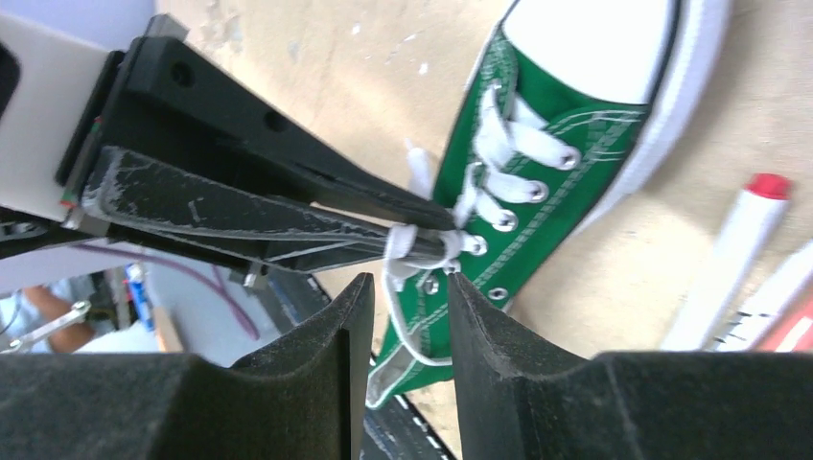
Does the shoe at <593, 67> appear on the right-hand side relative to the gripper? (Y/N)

Y.

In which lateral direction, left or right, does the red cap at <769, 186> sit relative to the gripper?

Right.

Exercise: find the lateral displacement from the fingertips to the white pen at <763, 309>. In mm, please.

Right: 132 millimeters.

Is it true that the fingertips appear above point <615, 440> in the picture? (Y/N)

Y.

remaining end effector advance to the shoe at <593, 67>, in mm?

56 millimeters.

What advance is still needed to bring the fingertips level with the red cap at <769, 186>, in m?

0.024 meters.

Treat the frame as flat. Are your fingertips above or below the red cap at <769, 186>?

Below.

